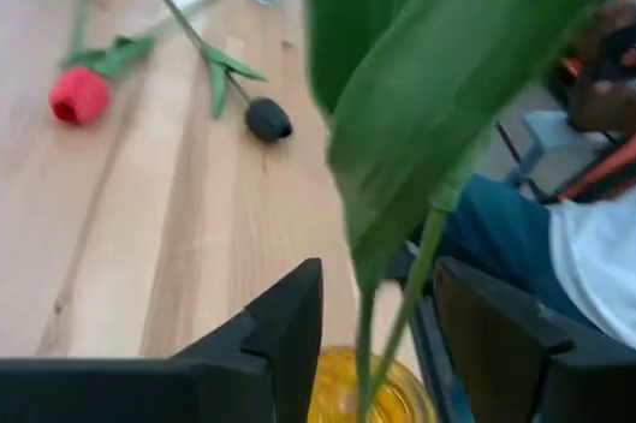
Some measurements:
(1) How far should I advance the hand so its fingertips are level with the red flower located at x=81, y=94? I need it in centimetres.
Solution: 19.7
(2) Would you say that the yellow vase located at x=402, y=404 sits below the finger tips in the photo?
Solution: yes
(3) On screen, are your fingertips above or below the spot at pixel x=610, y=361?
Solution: above
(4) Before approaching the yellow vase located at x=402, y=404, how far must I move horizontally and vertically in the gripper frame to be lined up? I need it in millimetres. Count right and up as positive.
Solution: [16, -77]
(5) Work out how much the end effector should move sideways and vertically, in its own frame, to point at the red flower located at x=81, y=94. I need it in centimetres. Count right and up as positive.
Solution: [-20.0, 3.9]
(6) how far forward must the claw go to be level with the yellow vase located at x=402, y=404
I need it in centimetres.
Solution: 2.9
